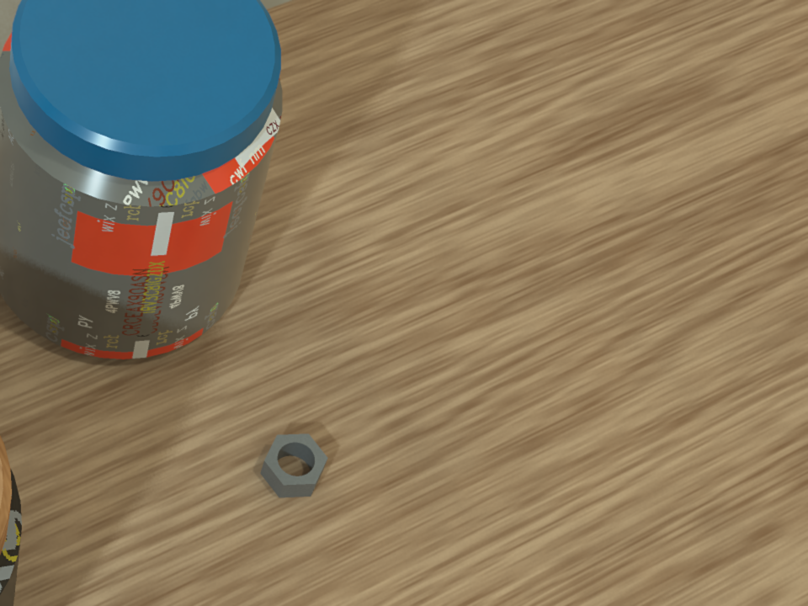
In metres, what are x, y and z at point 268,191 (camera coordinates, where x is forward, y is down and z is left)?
(0.666, -0.035, 0.042)

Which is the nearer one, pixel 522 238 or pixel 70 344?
pixel 70 344

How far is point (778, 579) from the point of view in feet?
2.066

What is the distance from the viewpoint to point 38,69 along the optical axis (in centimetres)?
54.2

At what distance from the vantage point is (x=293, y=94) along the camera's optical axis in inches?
27.07

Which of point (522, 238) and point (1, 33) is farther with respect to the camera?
point (1, 33)

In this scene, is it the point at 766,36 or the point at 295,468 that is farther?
the point at 766,36

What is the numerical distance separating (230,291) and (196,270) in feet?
0.119

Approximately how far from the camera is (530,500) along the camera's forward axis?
0.627 m

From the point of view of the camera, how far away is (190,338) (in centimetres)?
62.3

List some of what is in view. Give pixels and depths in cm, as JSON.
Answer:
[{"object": "jar", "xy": [132, 166], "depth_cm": 54.1}]

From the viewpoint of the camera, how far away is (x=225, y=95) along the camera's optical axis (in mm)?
550

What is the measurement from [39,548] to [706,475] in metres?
0.200

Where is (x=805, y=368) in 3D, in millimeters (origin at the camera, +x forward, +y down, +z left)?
(671, 21, -126)

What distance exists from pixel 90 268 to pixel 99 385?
0.053m

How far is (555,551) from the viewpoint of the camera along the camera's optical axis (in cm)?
62.0

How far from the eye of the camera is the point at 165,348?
24.40 inches

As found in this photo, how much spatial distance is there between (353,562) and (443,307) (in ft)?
0.303
